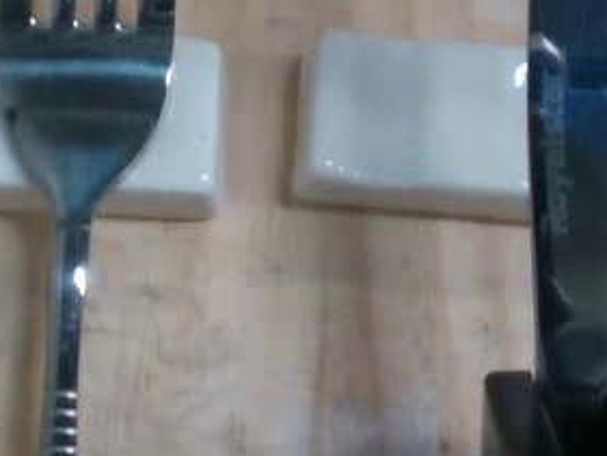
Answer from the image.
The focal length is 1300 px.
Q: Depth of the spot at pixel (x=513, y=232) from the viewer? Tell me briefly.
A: Depth: 26.7 cm.
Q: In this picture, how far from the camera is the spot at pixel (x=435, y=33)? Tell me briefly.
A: It's roughly 27.7 cm from the lens.
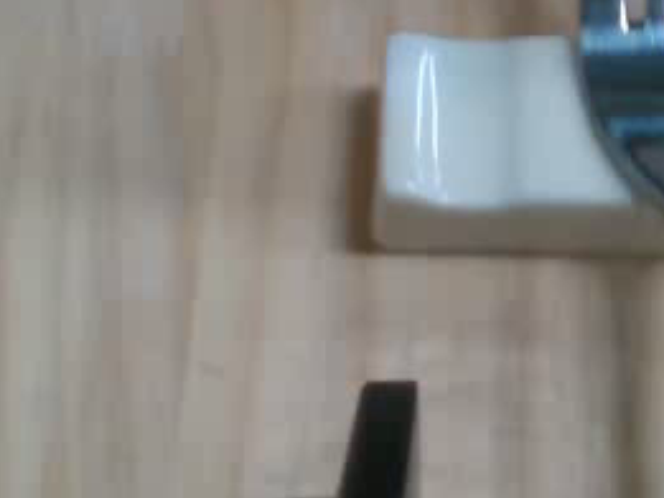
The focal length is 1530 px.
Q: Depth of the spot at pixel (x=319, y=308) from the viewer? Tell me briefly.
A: Depth: 24.9 cm.
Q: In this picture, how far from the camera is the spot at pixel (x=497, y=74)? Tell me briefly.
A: It's roughly 24.5 cm from the lens.
